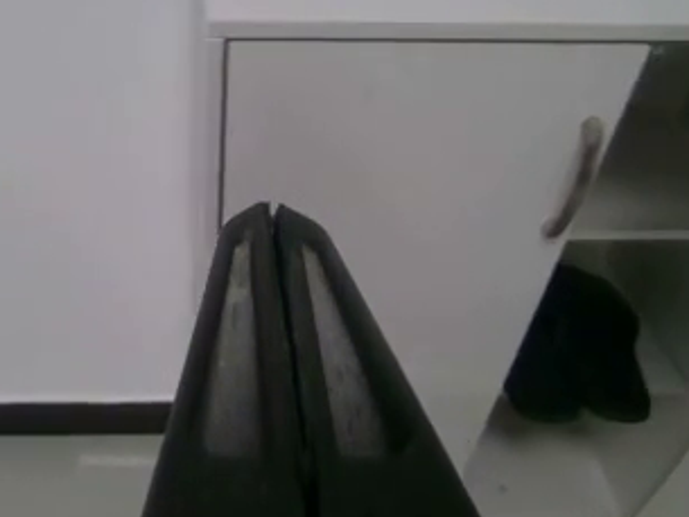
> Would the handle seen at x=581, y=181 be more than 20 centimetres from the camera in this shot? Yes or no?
yes
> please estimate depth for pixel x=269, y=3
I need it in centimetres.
38.5
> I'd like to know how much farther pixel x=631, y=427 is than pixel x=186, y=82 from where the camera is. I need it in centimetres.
21.7
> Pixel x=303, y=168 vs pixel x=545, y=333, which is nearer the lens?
pixel x=303, y=168
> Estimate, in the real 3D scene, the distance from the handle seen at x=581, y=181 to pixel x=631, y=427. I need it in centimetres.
49.2
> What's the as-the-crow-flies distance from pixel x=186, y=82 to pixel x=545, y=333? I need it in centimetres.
43.2
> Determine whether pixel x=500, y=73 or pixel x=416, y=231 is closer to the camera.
pixel x=500, y=73
